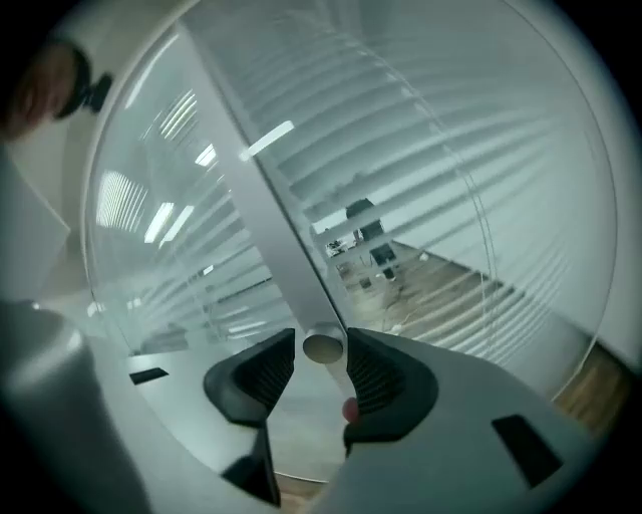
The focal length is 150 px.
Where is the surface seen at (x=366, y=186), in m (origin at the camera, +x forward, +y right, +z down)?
(0.114, 0.038, -0.056)

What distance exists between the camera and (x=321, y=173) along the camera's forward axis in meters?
0.117

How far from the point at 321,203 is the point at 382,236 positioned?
5.9cm

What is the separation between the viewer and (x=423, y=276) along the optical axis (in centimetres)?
12.3

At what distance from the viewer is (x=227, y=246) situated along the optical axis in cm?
15.2

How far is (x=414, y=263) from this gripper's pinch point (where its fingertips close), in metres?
0.103

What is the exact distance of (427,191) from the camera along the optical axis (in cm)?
10.7

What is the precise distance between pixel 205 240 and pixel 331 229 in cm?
14.9

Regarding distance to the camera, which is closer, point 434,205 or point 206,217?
point 434,205

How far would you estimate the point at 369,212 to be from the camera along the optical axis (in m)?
0.119

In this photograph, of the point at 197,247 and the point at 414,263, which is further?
the point at 197,247

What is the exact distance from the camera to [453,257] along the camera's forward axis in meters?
0.113

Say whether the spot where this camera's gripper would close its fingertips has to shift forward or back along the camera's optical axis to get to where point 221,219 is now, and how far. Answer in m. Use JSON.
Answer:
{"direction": "forward", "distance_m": 0.040}

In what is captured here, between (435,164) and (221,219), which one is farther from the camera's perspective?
(221,219)

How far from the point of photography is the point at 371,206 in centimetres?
11.7

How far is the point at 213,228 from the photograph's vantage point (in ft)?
0.493

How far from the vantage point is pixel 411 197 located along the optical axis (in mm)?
110

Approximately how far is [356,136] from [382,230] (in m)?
0.084

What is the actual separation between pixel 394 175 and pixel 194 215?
219 millimetres

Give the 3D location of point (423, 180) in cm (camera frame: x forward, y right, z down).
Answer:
(10.5, 8.8, -6.3)

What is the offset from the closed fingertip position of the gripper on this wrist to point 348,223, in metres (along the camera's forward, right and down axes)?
(0.017, 0.031, -0.080)

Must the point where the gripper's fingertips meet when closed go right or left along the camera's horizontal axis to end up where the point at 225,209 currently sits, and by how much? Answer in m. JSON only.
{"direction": "left", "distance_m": 0.093}

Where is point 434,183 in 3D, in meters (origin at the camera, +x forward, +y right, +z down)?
(0.104, 0.099, -0.062)

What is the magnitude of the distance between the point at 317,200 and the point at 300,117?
0.082 m

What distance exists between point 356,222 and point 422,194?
0.063 meters
